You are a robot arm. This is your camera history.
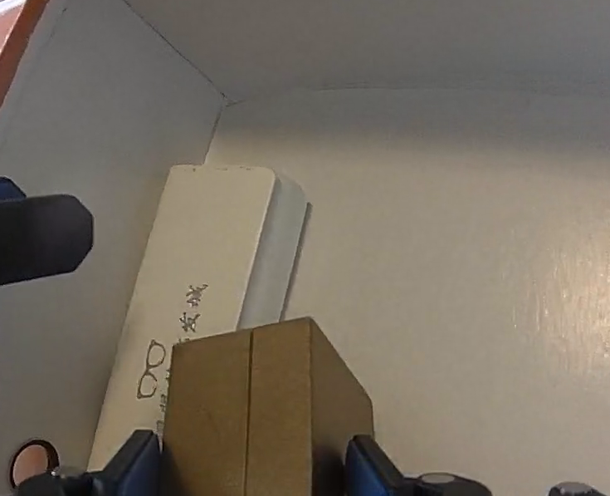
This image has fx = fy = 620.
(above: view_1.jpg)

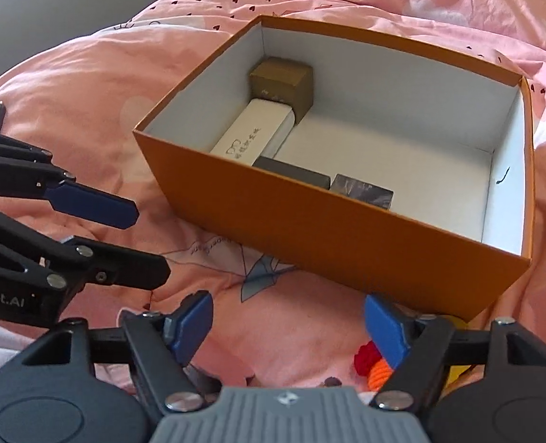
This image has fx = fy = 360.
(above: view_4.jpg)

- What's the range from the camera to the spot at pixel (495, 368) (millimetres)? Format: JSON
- {"result_mm": 60}
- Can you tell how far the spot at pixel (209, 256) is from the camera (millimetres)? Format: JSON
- {"result_mm": 327}
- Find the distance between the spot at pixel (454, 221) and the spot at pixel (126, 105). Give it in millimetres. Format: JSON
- {"result_mm": 361}
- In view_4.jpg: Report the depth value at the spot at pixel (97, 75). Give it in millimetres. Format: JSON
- {"result_mm": 332}
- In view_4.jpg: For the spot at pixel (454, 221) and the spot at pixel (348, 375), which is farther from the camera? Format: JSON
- {"result": "spot at pixel (454, 221)"}
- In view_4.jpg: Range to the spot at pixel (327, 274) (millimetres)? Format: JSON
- {"result_mm": 298}
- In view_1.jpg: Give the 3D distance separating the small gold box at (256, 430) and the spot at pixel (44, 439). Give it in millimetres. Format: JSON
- {"result_mm": 112}
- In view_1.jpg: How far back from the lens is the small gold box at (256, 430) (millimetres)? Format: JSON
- {"result_mm": 140}
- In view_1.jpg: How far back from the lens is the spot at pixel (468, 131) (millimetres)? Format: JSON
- {"result_mm": 231}
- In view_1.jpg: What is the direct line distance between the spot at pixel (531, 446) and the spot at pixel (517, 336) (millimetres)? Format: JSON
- {"result_mm": 37}
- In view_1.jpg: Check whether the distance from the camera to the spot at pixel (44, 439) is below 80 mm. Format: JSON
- {"result": false}
